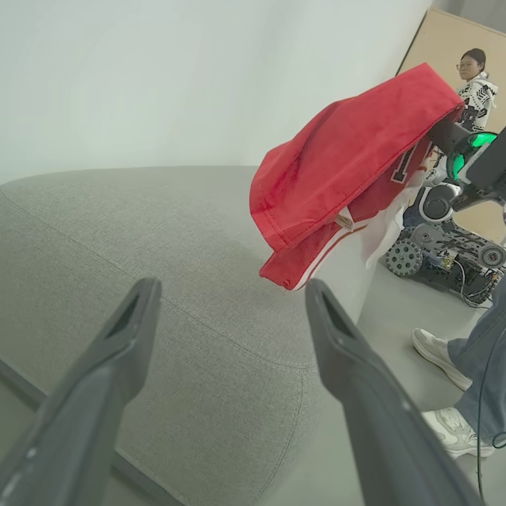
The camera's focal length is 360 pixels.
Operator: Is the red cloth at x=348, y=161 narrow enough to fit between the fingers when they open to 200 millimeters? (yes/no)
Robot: yes
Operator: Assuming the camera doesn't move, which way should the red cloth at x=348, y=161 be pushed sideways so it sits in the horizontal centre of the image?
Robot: left
